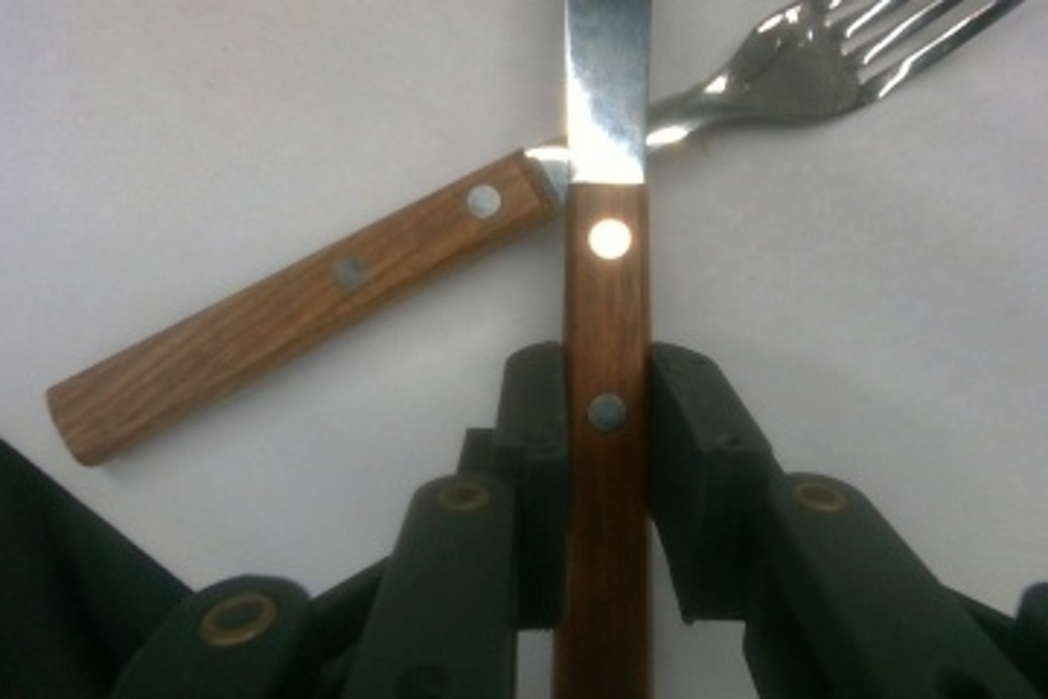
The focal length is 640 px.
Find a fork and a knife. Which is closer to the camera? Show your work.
Fork: pixel (831, 50), depth ≈ 11.9 cm
Knife: pixel (604, 627), depth ≈ 8.6 cm
Depths: 8.6 < 11.9
Answer: knife
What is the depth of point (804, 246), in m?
0.121
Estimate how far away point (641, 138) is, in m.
0.091
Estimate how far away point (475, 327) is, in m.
0.122
